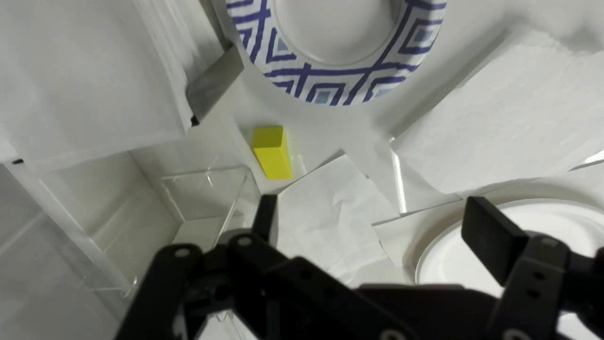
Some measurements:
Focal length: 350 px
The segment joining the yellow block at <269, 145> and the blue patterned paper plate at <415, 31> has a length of 0.164 m.
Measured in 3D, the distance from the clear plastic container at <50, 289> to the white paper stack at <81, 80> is 0.203 m.
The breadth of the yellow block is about 0.032 m.
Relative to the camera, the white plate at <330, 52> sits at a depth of 0.295 m.
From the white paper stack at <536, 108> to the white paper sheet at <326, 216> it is 0.231 m.
